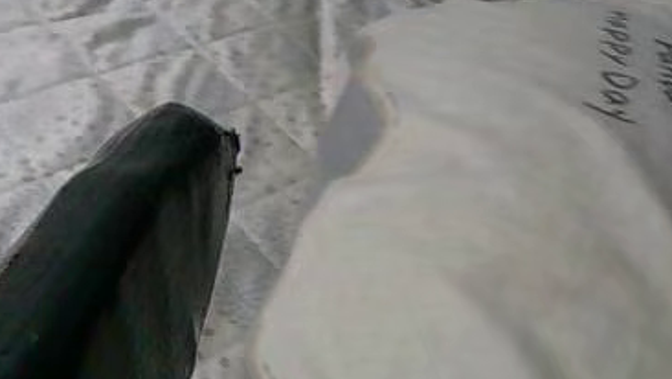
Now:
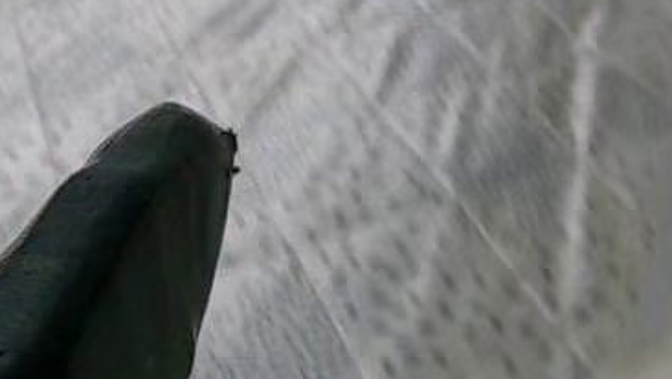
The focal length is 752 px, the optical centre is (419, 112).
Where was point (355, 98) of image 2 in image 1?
out of view
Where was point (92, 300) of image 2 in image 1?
on the gripper
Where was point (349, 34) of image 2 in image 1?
out of view
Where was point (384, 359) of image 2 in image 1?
out of view
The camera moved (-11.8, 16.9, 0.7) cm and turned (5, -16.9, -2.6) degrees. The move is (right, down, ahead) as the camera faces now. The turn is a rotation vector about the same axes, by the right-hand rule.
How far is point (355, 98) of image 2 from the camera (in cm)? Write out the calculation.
In image 1: out of view, so can't triangulate
Depth by eye ≈ 49.9 cm
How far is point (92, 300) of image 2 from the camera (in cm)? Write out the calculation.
In image 1: it moves with the camera, so can't triangulate
Depth by eye ≈ 6.1 cm
